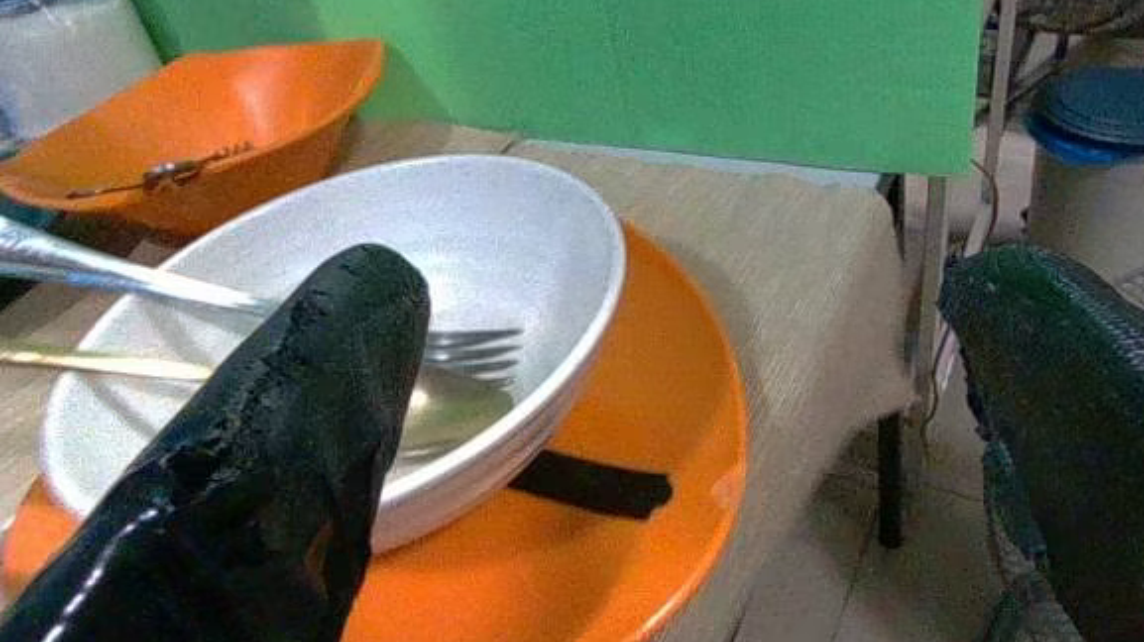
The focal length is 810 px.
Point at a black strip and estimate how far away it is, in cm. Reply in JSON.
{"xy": [585, 482], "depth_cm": 24.3}
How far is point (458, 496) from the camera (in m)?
0.187
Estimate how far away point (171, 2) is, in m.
0.568
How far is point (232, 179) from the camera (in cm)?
37.3
